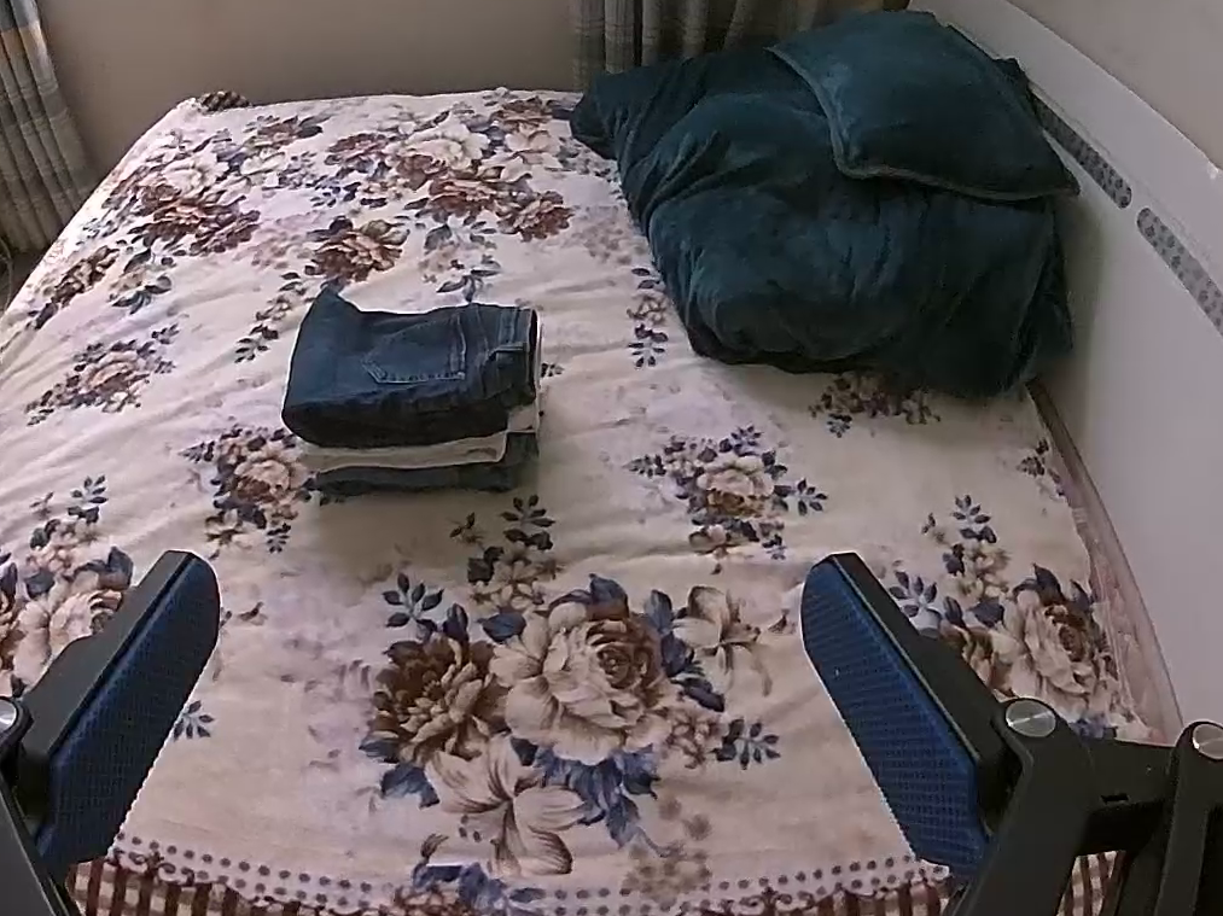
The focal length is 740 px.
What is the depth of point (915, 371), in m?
0.881
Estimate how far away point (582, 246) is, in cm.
114.8
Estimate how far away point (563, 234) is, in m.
1.173
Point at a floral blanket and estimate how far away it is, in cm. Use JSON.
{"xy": [516, 775], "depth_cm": 58.3}
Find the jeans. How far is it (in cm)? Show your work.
Position in the image: (376, 377)
Edge pixels: (291, 363), (536, 389)
Span in pixels = sqrt((536 - 291)^2 + (389 - 363)^2) = 246 px
Real span ≈ 26.9 cm
Distance = focal length * real span / span in pixels = 740 * 26.9 / 246 = 80.9 cm
